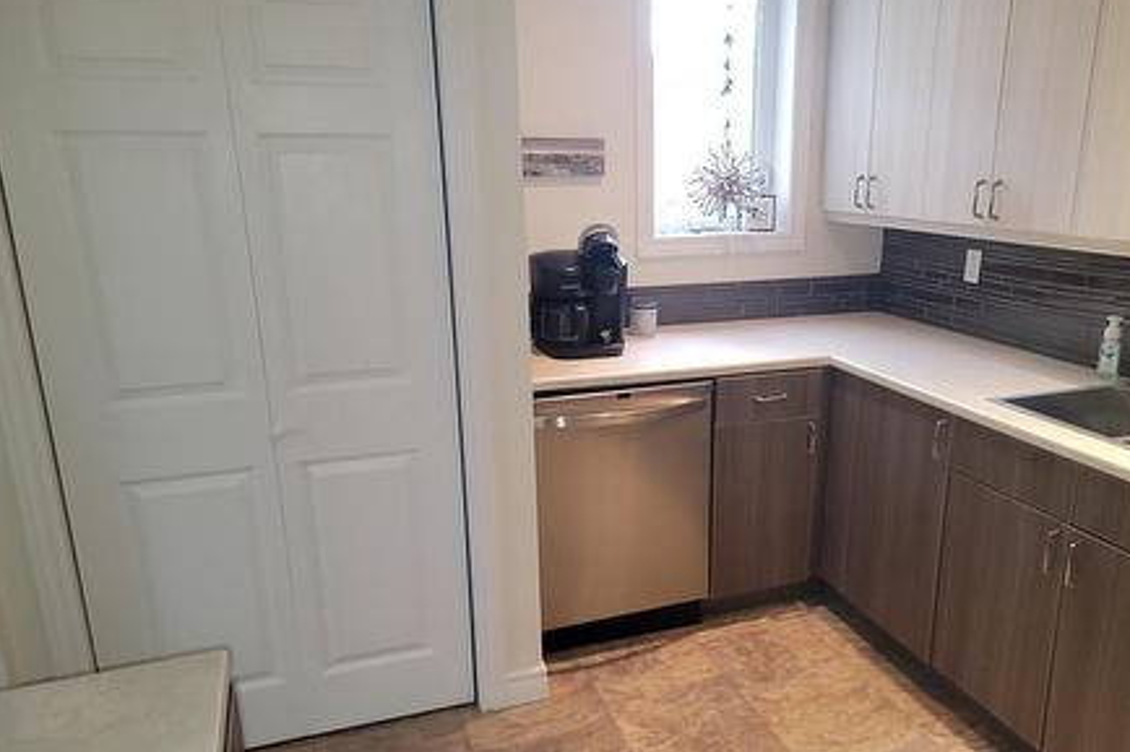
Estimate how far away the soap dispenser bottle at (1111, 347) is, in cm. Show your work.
Edges: (1114, 315), (1106, 379)
Actual size ≈ 18.2 cm
Apparent size = √((1114 − 1106)² + (379 − 315)²) = 64 px
Focal length ≈ 900 px
Depth = focal length × actual size / apparent size = 900 × 18.2 / 64 = 255.9 cm
